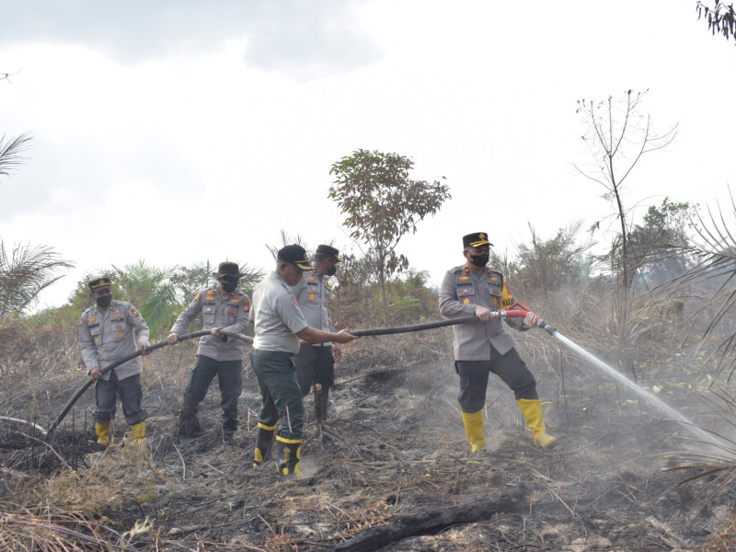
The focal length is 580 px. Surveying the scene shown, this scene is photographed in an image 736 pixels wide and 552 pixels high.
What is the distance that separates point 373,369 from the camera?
9383 millimetres

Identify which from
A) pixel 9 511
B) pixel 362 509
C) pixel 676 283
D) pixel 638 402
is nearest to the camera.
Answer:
pixel 676 283

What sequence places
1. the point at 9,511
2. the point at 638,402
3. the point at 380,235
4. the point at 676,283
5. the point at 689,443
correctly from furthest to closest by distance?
the point at 380,235 > the point at 638,402 > the point at 689,443 > the point at 9,511 > the point at 676,283

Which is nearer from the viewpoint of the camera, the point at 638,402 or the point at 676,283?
the point at 676,283

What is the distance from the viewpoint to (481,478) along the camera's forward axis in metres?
4.49

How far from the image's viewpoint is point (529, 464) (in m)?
4.77

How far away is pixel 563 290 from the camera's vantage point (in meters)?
10.5

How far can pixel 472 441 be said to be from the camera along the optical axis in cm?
533

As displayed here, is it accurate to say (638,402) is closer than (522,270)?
Yes

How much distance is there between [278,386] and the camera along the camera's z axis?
5071mm

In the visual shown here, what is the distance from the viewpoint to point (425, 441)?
6.02 metres

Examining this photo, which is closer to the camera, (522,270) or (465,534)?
(465,534)

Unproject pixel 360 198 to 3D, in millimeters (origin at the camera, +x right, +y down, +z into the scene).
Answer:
(-142, -1430, 10741)

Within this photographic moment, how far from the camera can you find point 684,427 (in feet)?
17.0

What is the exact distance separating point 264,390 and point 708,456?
4.06 metres

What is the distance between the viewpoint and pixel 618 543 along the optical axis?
3345 millimetres

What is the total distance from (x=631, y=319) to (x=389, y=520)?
5.39 m

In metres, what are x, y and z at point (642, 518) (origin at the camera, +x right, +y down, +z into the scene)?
(1.73, 1.53, 3.63)

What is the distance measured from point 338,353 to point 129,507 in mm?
2849

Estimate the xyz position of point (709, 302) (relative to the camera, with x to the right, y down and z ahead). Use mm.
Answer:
(1179, 91, 1984)

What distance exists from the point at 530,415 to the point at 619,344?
10.4 ft

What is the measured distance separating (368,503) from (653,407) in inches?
131

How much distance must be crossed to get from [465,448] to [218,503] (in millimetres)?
2315
